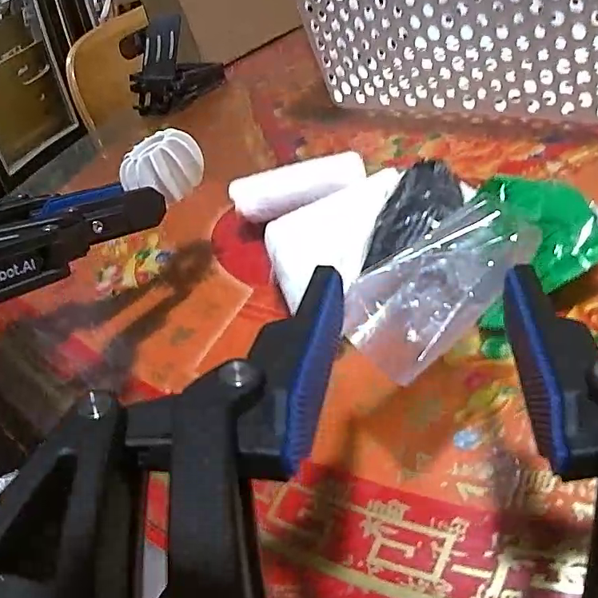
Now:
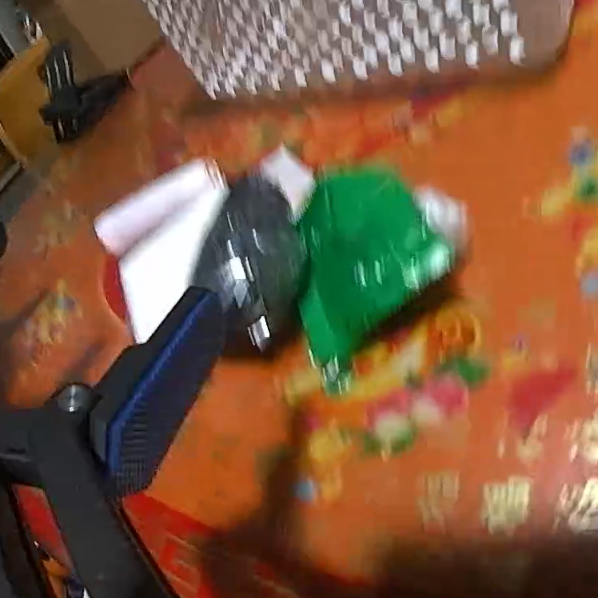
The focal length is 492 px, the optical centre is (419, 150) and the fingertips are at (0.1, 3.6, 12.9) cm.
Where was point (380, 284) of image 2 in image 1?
[560, 265]
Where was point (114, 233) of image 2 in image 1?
[259, 201]
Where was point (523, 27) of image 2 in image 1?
out of view
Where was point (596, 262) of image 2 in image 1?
out of view
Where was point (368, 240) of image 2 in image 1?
[550, 230]
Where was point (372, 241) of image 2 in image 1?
[556, 231]
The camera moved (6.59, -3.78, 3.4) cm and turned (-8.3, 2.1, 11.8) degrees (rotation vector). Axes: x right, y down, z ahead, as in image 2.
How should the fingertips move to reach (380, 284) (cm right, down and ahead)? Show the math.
In image 1: (560, 265)
Lens distortion: small
Corrected for the turn = (560, 265) rotated by (8.3, -2.1, -11.8) degrees = (551, 163)
Parallax in x = 551 - 380 = 171 px
Pixels from centre = 551 - 419 = 132 px
Depth = (focal length · move right - pixels from centre · move ahead) / parallax = (492 · 6.59 - 132 · 3.4) / 171 = (3242.28 - 448.8) / 171 = 2793.48 / 171 = 16.3 cm
Right of the camera = (x - centre x) · depth / focal length = (380 - 419) · 16.3 / 492 = -1.3 cm
Down from the camera = (y - centre y) · depth / focal length = (284 - 150) · 16.3 / 492 = 4.4 cm
Offset = (right, down, depth) - fingertips = (-1.3, 4.4, 16.3) - (0.1, 3.6, 12.9) = (-1.4, 0.8, 3.4) cm
Between the fingers? no
